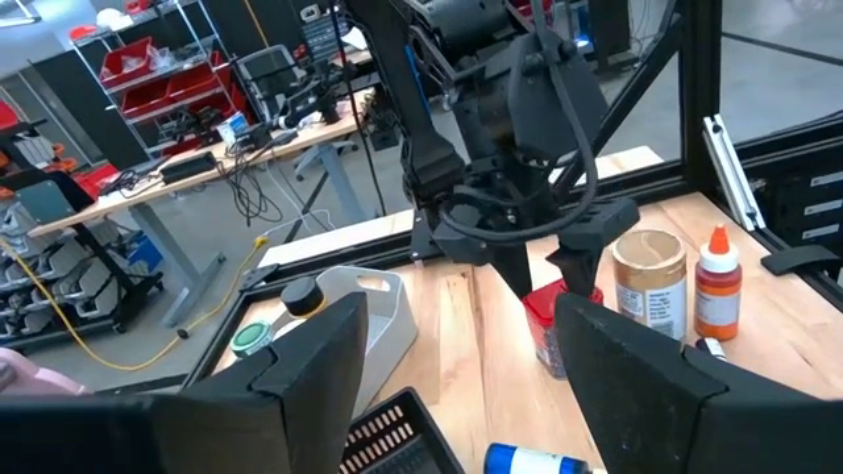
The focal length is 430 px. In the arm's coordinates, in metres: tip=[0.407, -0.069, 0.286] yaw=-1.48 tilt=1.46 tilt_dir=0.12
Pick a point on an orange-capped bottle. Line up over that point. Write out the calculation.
Orange-capped bottle: at (718, 270)
Where the gripper would land: below the image
Gap right in the image ≈ 0.196 m
Gap up in the image ≈ 0.222 m
Image right, in the arm's axes = (cos(yaw), sin(yaw)) = (cos(-1.48), sin(-1.48)) = (0.091, -0.996)
Image up, in the arm's axes = (-sin(yaw), cos(yaw)) = (0.996, 0.091)
Move = gap right * image right + gap up * image up = 0.196 * (0.091, -0.996) + 0.222 * (0.996, 0.091) = (0.239, -0.175) m
New position = tip + move = (0.407, -0.069) + (0.239, -0.175) = (0.646, -0.244) m
Distance to move = sqrt(0.239^2 + (-0.175)^2) = 0.296 m
Lined up to begin with (within 0.02 m)? 0.296 >= 0.02, so no
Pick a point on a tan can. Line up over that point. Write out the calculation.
Tan can: at (648, 250)
Where the gripper would land: below the image
Gap right in the image ≈ 0.149 m
Gap up in the image ≈ 0.244 m
Image right, in the arm's axes = (cos(yaw), sin(yaw)) = (cos(-1.48), sin(-1.48)) = (0.091, -0.996)
Image up, in the arm's axes = (-sin(yaw), cos(yaw)) = (0.996, 0.091)
Move = gap right * image right + gap up * image up = 0.149 * (0.091, -0.996) + 0.244 * (0.996, 0.091) = (0.257, -0.126) m
New position = tip + move = (0.407, -0.069) + (0.257, -0.126) = (0.664, -0.195) m
Distance to move = sqrt(0.257^2 + (-0.126)^2) = 0.286 m
Lined up to begin with (within 0.02 m)? 0.286 >= 0.02, so no
